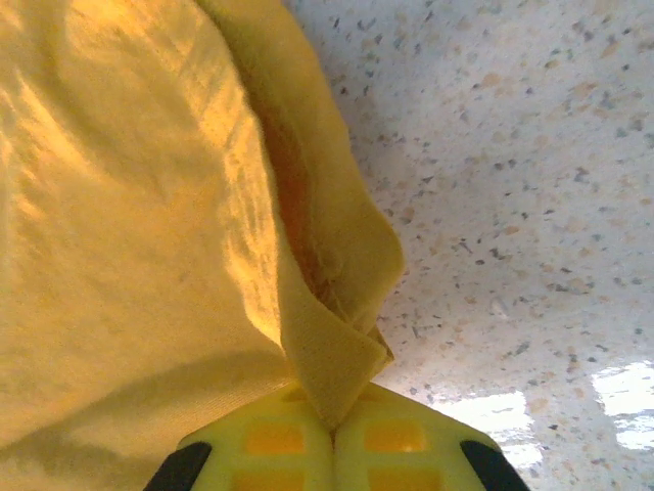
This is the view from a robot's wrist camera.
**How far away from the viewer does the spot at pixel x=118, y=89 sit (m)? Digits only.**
0.138

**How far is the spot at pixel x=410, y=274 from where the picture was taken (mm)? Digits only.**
117

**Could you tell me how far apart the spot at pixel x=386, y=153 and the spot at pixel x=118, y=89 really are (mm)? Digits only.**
98

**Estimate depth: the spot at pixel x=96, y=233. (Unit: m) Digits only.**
0.150

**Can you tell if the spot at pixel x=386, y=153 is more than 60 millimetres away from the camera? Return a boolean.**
true

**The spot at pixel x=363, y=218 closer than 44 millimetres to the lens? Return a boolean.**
false

